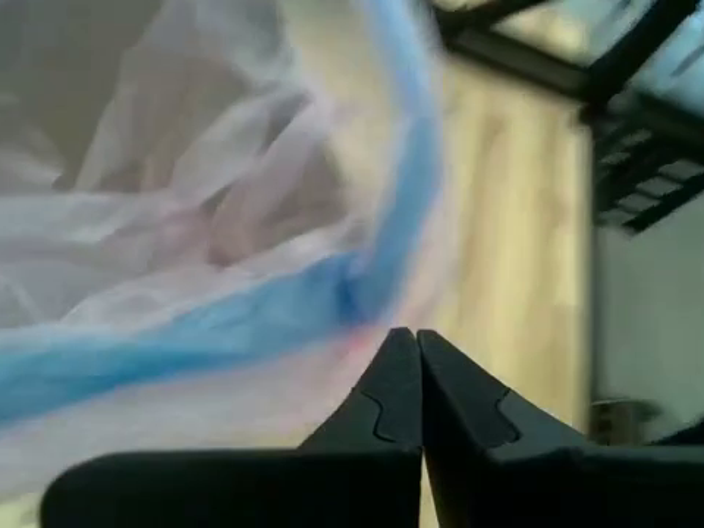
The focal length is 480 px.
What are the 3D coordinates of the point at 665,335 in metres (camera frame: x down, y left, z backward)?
(0.223, -0.984, -1.429)

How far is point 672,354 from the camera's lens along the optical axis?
55.28 inches

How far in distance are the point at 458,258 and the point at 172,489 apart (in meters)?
0.460

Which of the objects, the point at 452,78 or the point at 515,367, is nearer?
the point at 515,367

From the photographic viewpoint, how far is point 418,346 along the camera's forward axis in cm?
9.3

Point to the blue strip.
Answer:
(349, 299)

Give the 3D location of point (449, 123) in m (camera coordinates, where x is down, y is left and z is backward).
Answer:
(-0.165, -0.116, -0.556)

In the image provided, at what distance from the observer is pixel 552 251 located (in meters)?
0.511

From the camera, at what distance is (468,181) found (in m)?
0.526

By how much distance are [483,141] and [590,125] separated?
0.170 meters

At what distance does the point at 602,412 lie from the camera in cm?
40.9

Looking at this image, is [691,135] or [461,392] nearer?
[461,392]

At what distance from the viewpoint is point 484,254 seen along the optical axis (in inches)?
19.27

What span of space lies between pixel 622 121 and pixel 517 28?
0.182 metres

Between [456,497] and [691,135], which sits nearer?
[456,497]

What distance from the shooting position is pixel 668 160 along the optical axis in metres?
0.625

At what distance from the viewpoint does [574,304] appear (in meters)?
0.486

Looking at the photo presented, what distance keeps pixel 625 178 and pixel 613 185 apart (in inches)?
0.70
